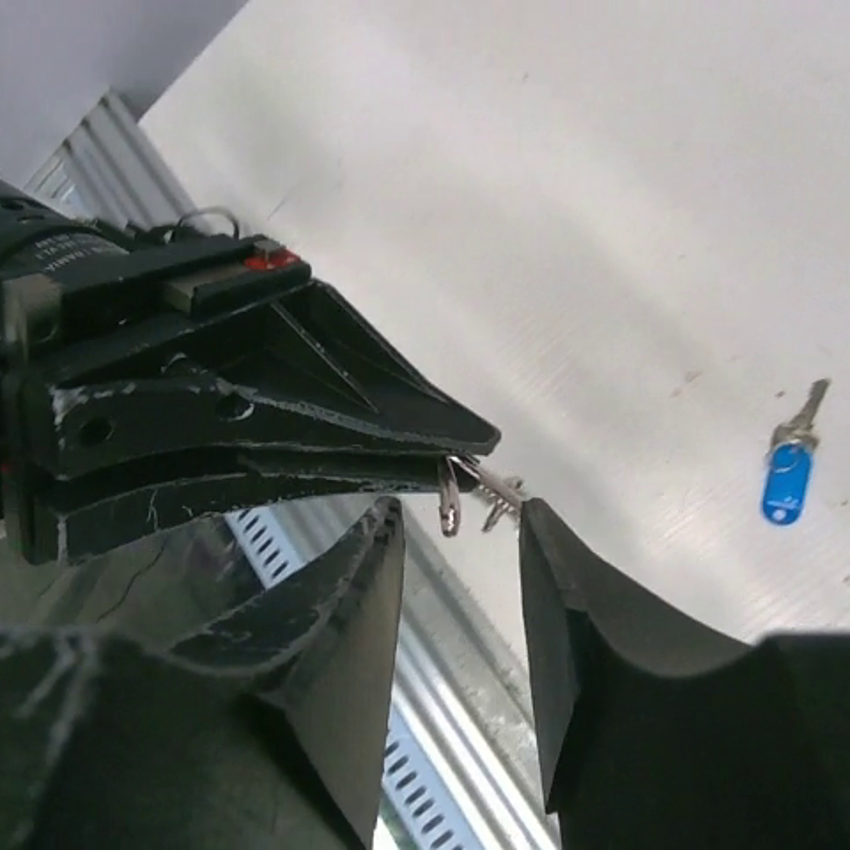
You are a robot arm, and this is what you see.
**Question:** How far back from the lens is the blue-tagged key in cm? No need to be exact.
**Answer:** Approx. 40 cm

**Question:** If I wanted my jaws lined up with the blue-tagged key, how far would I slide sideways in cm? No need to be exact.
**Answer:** Right 19 cm

